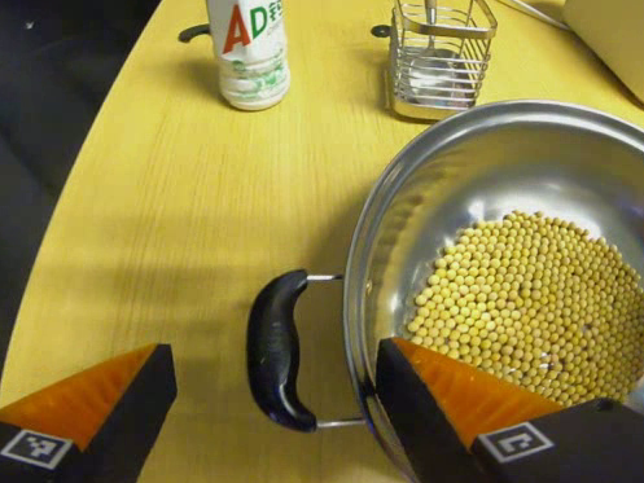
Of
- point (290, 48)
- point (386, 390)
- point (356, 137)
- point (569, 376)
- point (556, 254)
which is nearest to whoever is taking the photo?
point (386, 390)

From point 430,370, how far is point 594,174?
21.6 centimetres

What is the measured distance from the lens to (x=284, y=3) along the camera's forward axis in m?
0.461

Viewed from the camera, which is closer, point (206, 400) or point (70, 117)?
point (206, 400)

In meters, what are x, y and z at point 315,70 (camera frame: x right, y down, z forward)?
(-0.003, -0.187, 0.371)

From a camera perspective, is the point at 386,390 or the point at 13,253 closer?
the point at 386,390

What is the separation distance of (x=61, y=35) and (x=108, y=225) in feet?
1.716

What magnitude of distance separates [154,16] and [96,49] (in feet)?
0.637

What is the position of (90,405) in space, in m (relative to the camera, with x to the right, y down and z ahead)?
(-0.063, 0.058, 0.098)

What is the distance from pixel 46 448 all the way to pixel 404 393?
0.338 ft

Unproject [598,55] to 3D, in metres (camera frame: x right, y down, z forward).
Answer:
(0.360, -0.234, 0.387)

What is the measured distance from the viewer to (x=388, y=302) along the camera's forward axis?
0.732 feet

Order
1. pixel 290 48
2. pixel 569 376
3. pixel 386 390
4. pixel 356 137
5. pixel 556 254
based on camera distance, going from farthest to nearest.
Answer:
pixel 290 48 → pixel 356 137 → pixel 556 254 → pixel 569 376 → pixel 386 390

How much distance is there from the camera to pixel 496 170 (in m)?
0.247

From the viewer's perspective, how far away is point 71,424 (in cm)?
8.7

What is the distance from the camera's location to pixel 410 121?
335 millimetres

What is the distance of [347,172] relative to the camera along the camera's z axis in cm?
29.9

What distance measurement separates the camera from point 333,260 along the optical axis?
0.855ft

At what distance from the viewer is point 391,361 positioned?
14.0 cm

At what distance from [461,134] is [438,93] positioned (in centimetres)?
12.5

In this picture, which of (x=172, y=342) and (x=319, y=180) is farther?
(x=319, y=180)

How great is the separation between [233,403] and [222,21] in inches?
11.29

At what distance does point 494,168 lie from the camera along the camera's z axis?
245 millimetres
